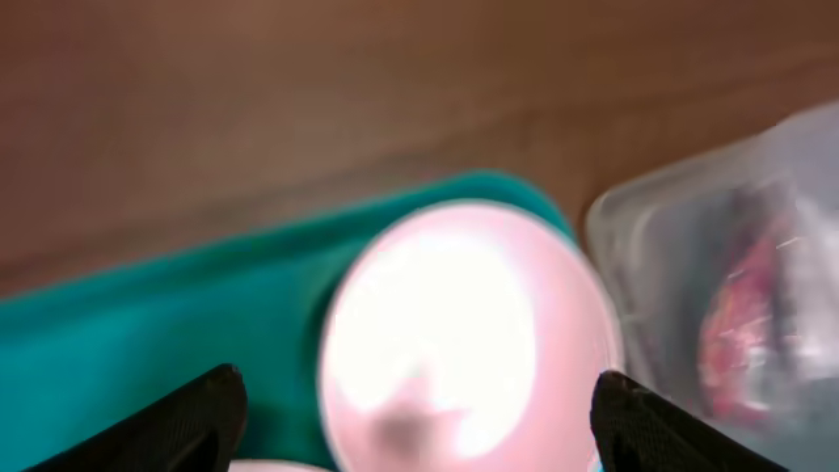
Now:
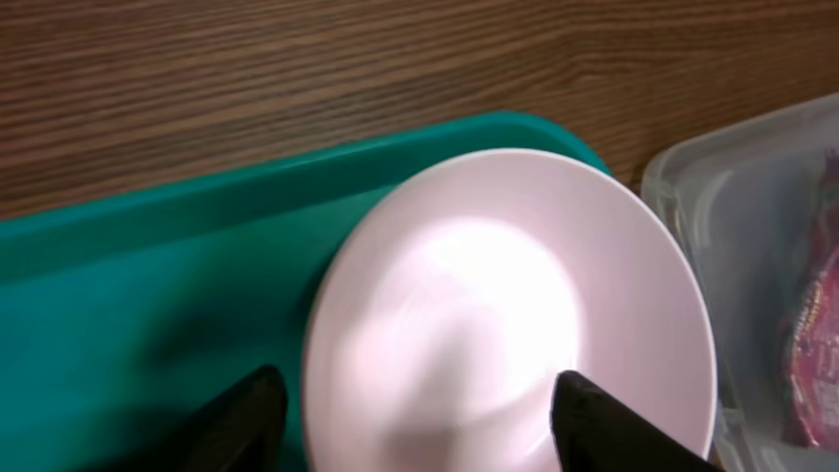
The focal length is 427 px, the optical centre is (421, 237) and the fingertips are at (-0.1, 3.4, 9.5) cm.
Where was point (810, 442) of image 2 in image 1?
[721, 416]
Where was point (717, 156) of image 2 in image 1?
[643, 196]
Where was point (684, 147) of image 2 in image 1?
[616, 190]
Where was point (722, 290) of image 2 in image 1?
[656, 298]
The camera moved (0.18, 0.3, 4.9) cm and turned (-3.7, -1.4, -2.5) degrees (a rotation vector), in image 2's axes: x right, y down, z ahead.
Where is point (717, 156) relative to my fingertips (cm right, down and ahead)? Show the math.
Same point in image 1: (643, 196)
Lens distortion: small
With the camera's turn undone = (643, 196) rotated by (3.7, 1.4, 2.5) degrees = (660, 177)
Shift in x = 660 - 717 = -57 px
Pixels from centre = 660 - 421 = 239 px
Depth = (focal length * move right - pixels from centre * move ahead) / shift = (427 * 0.18 - 239 * 4.9) / (-57) = (76.86 - 1171.1) / (-57) = -1094.24 / (-57) = 19.2 cm
Right of the camera: about 13.5 cm
Down from the camera: about -3.7 cm
From the fingertips = (right, down, depth) - fingertips = (13.5, -3.7, 19.2) - (-0.1, 3.4, 9.5) = (13.6, -7.1, 9.7) cm
Between the fingers? no
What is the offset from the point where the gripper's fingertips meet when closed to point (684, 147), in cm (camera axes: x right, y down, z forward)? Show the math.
Same point in image 1: (616, 190)
Lens distortion: small
With the camera's turn undone = (616, 190) rotated by (3.7, 1.4, 2.5) degrees = (633, 170)
Shift in x = 633 - 684 = -51 px
Pixels from centre = 633 - 421 = 212 px
Depth = (focal length * move right - pixels from centre * move ahead) / shift = (427 * 0.18 - 212 * 4.9) / (-51) = (76.86 - 1038.8) / (-51) = -961.94 / (-51) = 18.9 cm
Right of the camera: about 11.8 cm
Down from the camera: about -4.0 cm
From the fingertips = (right, down, depth) - fingertips = (11.8, -4.0, 18.9) - (-0.1, 3.4, 9.5) = (11.9, -7.4, 9.4) cm
Between the fingers? no
